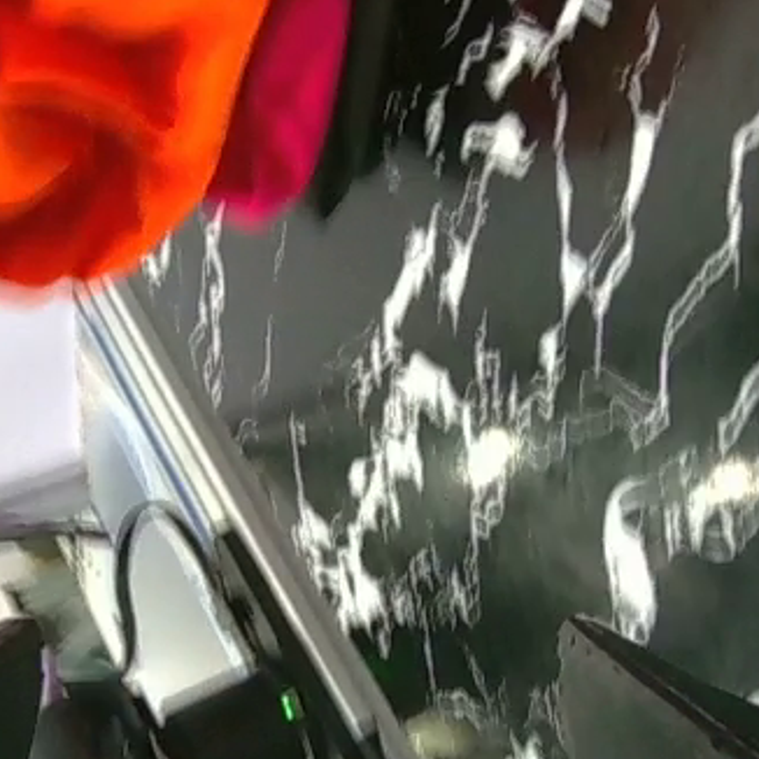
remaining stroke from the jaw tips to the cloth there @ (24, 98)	10 cm
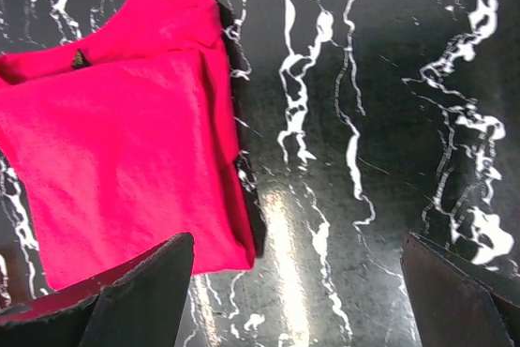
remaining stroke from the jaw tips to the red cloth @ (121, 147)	14 cm
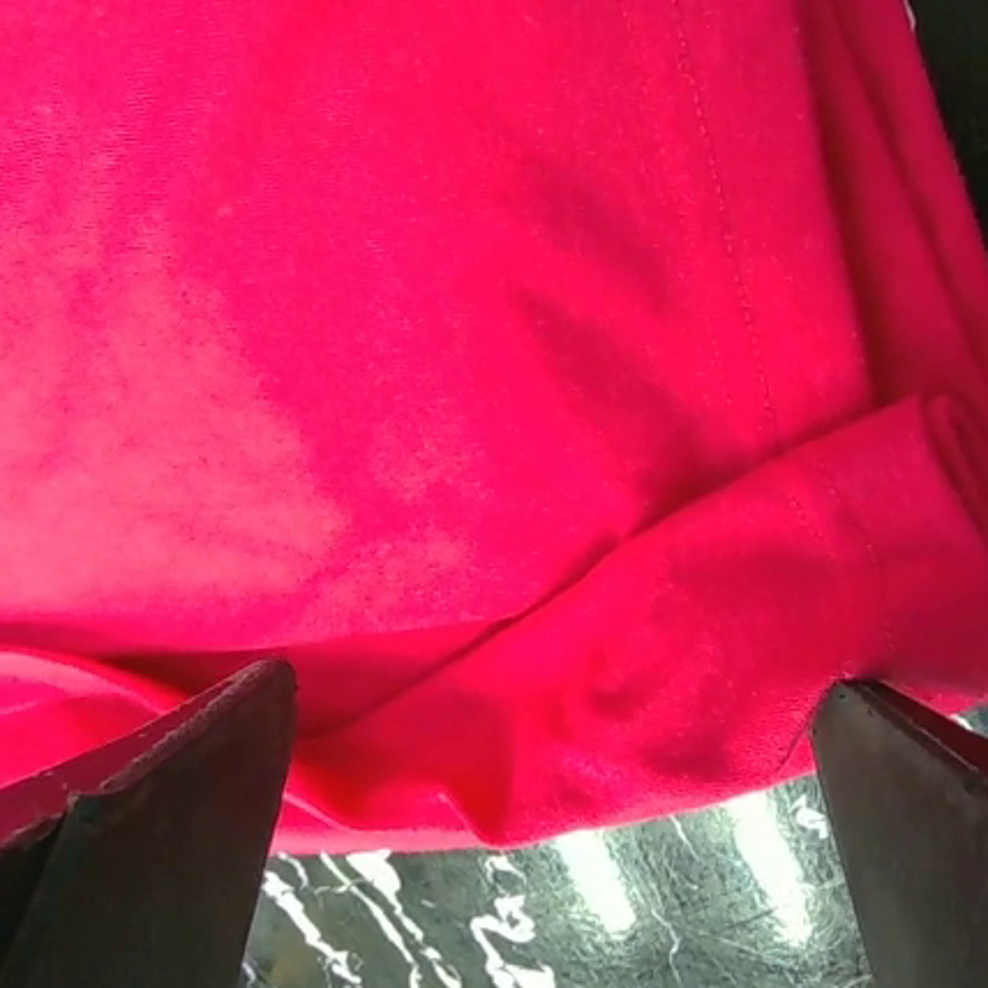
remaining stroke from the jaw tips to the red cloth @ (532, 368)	4 cm
